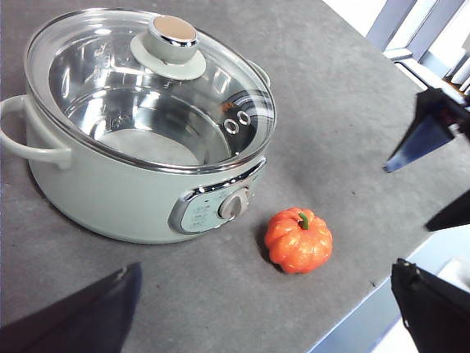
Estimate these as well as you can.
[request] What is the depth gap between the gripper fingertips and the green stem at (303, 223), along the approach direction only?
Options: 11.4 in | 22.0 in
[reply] 11.4 in
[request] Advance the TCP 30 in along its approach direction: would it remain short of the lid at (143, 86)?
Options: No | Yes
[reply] No
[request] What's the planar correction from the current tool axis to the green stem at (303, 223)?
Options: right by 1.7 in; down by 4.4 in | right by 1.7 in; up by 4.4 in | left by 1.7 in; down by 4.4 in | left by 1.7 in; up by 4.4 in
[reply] right by 1.7 in; down by 4.4 in
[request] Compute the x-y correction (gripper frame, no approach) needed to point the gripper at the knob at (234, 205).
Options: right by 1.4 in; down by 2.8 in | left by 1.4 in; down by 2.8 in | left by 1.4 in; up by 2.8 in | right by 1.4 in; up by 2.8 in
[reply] left by 1.4 in; down by 2.8 in
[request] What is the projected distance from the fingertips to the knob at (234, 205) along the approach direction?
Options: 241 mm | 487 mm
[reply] 241 mm
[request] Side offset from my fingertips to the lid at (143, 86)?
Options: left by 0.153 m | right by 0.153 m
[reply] left by 0.153 m
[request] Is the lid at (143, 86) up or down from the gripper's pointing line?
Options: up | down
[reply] up
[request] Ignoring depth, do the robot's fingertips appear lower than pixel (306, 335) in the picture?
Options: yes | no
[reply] no
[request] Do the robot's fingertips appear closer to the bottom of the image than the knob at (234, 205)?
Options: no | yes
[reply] yes
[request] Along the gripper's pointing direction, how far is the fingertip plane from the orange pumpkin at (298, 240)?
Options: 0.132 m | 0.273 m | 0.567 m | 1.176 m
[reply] 0.273 m
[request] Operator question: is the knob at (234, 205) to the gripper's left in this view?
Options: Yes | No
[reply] Yes
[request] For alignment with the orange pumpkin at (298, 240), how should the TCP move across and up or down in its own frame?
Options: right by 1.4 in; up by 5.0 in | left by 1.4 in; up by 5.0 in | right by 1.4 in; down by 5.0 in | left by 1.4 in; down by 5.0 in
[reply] right by 1.4 in; down by 5.0 in
